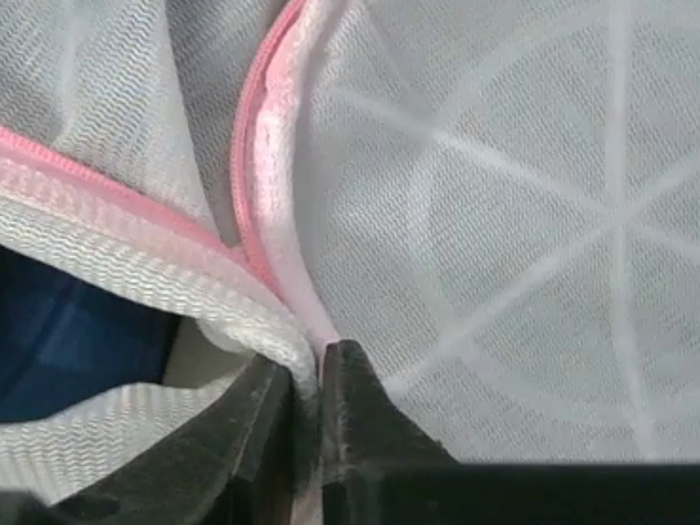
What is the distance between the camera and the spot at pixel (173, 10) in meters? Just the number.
0.16
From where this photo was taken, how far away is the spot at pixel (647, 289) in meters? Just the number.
0.18
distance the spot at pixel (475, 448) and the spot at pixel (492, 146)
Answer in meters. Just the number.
0.06
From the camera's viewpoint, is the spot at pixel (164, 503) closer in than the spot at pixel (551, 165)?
Yes
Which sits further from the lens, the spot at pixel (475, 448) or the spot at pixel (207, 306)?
spot at pixel (475, 448)
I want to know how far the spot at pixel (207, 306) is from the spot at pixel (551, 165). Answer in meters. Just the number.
0.09
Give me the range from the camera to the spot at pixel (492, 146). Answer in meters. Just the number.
0.18
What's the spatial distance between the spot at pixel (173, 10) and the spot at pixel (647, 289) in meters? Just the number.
0.11
